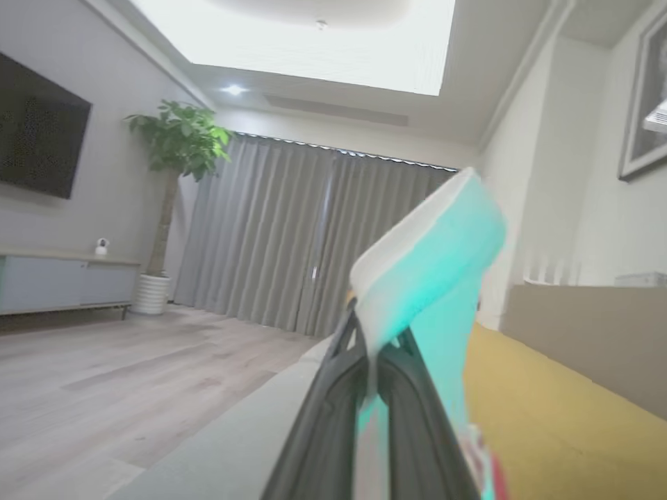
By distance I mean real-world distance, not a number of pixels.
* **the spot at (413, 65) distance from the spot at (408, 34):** 0.3 m
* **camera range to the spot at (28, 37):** 2.3 m
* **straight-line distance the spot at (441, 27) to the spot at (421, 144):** 1.5 m
